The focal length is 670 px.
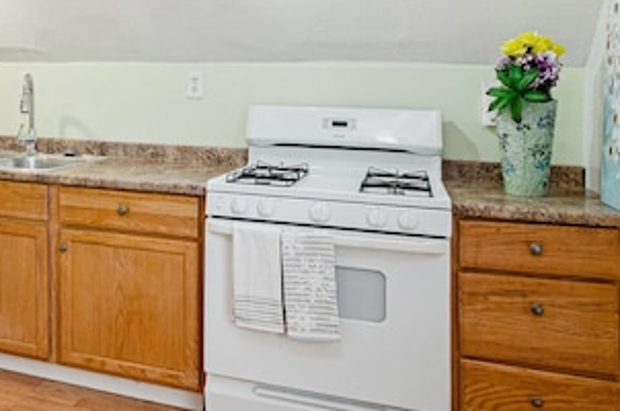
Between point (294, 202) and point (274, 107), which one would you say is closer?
point (294, 202)

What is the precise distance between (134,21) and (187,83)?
0.36 m

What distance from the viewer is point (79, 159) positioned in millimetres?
2953

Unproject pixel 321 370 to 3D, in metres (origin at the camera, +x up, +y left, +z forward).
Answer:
(-0.52, -0.02, 2.25)

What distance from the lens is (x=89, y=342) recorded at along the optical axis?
248cm

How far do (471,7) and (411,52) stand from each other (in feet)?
0.91

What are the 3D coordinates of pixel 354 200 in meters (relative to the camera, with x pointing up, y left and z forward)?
(0.02, -0.12, 2.16)

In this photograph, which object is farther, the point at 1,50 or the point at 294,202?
the point at 1,50

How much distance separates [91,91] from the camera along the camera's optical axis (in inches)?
119

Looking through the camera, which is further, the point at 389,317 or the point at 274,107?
the point at 274,107

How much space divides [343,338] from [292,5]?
1.25 meters

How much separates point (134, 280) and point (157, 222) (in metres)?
0.23

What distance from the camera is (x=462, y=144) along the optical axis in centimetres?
271

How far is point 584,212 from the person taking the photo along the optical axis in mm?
2117

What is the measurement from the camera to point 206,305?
232 centimetres

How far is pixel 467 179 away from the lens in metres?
2.70

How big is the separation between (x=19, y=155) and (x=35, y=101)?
0.27 meters

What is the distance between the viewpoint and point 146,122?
9.74 feet

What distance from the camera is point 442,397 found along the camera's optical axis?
7.18 ft

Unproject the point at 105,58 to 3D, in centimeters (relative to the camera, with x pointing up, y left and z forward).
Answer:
(68, 94, 295)

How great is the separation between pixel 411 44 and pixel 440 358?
117cm
